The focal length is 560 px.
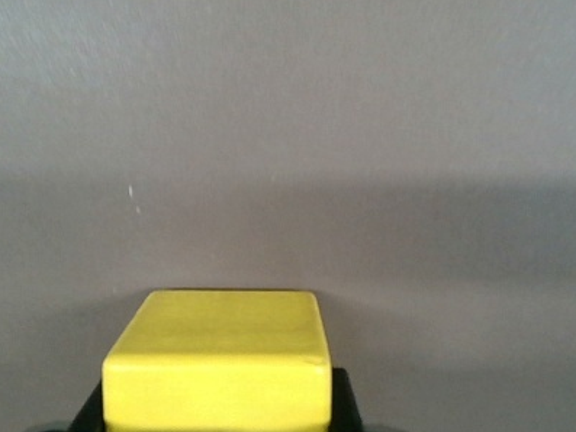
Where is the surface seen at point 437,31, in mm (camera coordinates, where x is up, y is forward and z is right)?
(52, 158, 42)

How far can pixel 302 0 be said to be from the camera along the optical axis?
6.12 inches

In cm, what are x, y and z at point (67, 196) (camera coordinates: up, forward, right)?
(0.6, 16.4, -6.5)

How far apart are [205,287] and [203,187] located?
0.100 ft

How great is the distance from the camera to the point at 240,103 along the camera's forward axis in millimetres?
160

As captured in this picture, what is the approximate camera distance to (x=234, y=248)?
0.549 feet

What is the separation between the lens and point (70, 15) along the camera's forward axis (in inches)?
6.09

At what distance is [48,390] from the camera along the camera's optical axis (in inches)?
6.85

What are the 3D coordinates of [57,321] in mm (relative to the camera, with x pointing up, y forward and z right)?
(-32, 170, -71)

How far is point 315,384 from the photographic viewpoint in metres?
0.126

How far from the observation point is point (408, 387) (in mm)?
176

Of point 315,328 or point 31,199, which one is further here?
point 31,199

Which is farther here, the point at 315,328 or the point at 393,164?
the point at 393,164

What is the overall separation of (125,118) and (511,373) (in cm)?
14.0

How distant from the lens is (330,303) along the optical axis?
0.171 meters

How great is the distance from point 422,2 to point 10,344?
0.160 m

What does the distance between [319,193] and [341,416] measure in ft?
0.207

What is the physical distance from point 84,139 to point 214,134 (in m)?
0.038

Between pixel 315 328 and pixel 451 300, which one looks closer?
pixel 315 328

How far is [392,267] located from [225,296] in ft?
0.165

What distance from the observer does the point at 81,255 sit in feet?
0.547
